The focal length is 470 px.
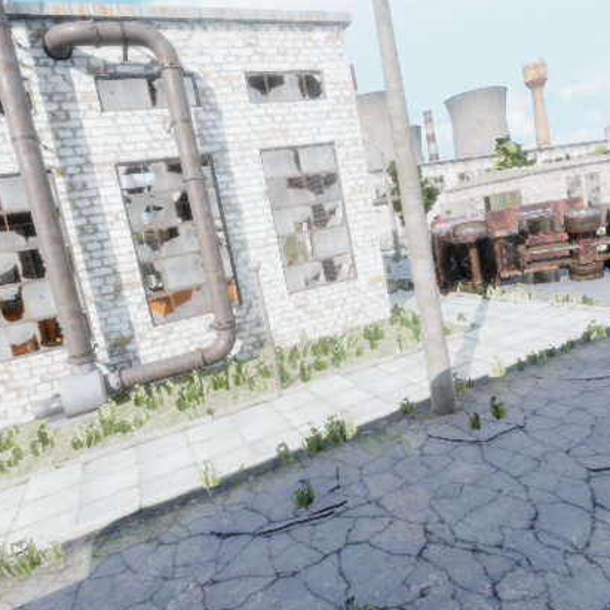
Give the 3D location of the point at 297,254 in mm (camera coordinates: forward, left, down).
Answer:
(30676, 346, -3321)

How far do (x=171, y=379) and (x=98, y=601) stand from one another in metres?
9.84

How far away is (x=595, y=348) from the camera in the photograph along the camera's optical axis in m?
10.8

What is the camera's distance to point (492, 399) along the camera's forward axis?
850 centimetres

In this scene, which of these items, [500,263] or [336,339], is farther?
[500,263]

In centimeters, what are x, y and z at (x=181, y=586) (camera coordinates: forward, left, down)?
(622, 147, 344)

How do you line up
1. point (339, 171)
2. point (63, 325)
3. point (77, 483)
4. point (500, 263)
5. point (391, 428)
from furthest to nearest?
point (500, 263)
point (339, 171)
point (63, 325)
point (77, 483)
point (391, 428)

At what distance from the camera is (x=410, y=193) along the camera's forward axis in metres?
8.43

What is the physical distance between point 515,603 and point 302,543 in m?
2.75

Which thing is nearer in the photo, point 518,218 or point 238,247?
point 238,247

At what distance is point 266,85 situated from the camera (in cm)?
2353

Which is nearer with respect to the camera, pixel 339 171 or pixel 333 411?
pixel 333 411

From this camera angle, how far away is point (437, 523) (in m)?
6.16

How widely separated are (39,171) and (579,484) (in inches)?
551

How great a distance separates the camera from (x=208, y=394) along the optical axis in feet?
44.9

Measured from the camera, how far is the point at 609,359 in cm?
991

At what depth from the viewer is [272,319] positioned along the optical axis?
16.9m

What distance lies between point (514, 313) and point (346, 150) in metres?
8.38

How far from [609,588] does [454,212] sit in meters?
37.4

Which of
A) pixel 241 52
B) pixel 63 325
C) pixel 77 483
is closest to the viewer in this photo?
pixel 77 483

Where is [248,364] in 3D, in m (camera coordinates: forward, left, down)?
(15.91, 1.75, 1.89)

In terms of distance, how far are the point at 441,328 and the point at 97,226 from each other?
10944mm

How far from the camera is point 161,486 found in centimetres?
896
